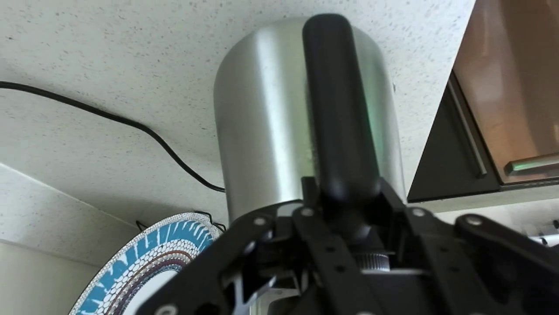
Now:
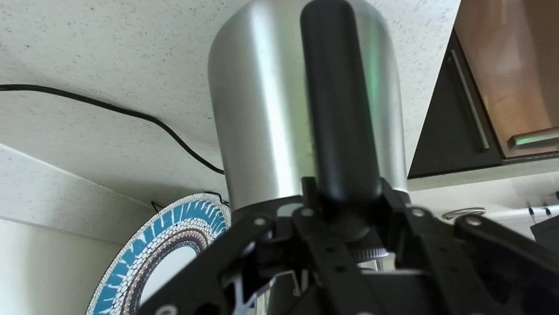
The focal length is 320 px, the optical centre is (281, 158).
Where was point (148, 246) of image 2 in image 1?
[130, 269]
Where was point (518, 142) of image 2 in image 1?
[515, 168]
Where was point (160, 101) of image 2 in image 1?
[152, 107]
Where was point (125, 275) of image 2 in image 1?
[101, 301]
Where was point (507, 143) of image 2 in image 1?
[504, 170]
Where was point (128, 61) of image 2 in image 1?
[119, 61]
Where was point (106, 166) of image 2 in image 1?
[89, 179]
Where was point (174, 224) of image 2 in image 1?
[160, 245]
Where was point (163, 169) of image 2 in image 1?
[150, 184]
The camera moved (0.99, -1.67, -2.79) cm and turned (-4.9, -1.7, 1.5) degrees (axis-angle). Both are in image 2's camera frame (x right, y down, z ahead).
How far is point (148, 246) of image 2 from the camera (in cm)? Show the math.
In image 1: (130, 269)
Lens distortion: small
With the camera's turn undone = (130, 269) rotated by (4.9, 1.7, -1.5) degrees = (148, 242)
Disparity in y = 242 − 246 = -4 px, too small to triangulate
Estimated depth ≈ 61.2 cm
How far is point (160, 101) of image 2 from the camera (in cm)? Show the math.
In image 1: (152, 107)
Lens distortion: small
With the camera's turn undone = (152, 107) rotated by (4.9, 1.7, -1.5) degrees = (159, 83)
Disparity in y = 83 − 101 = -18 px
Pixels from centre = 83 − 158 = -75 px
Depth = (focal length × move down − pixels from centre × move ahead) / disparity = (320 × (-1.67) − (-75) × (-2.79)) / (-18) = (-534.4 − 209.25) / (-18) = -743.65 / (-18) = 41.3 cm
